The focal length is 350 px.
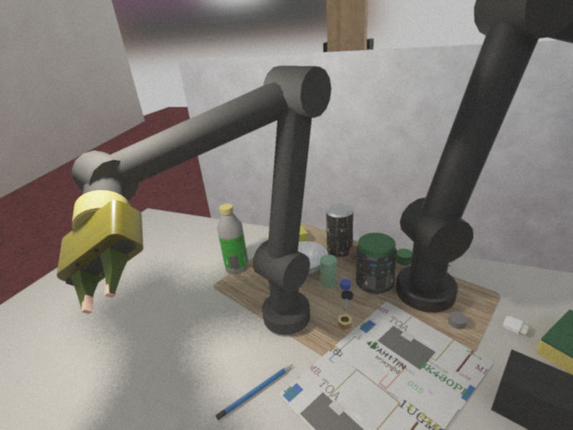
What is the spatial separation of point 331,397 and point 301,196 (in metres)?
0.326

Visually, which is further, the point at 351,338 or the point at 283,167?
the point at 351,338

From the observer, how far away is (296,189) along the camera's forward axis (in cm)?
56.9

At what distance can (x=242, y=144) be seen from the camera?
1.334m

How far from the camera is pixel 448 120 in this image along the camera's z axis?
3.334 ft

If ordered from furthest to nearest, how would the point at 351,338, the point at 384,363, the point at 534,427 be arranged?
the point at 351,338, the point at 384,363, the point at 534,427

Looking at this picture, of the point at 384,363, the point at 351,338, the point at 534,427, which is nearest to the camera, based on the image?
the point at 534,427

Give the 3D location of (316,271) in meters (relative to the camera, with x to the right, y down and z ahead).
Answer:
(0.069, 0.131, 0.804)

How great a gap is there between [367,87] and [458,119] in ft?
1.788

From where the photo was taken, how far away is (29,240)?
94.42 inches

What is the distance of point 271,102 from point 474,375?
0.544 metres

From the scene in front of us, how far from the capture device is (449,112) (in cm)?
100.6

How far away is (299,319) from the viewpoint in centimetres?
65.6

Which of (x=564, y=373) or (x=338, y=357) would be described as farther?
(x=338, y=357)

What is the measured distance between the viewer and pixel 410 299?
693mm

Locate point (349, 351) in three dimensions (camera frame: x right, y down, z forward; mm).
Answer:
(114, 246, 623)

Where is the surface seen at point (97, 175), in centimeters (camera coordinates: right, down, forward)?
(-27.8, -5.7, 50.8)

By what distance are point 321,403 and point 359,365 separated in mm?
96

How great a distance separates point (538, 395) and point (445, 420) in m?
0.127

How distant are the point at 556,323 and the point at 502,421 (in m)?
0.214

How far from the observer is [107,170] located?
51.6 centimetres

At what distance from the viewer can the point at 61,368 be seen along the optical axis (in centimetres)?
64.2
